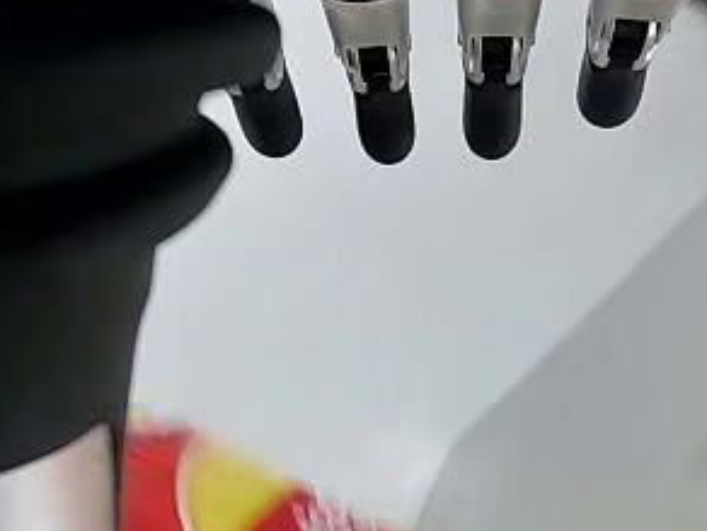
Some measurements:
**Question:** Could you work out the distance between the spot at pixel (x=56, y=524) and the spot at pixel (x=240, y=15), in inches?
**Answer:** approx. 1.7 in

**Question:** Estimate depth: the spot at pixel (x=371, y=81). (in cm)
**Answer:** approx. 15.6 cm

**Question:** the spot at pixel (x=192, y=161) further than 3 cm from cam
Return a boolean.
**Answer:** true

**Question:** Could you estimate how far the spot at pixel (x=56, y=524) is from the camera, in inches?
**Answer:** approx. 2.6 in

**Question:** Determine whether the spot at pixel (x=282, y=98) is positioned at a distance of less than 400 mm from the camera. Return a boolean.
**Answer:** true

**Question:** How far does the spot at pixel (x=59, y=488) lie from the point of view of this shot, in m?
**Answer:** approx. 0.066 m

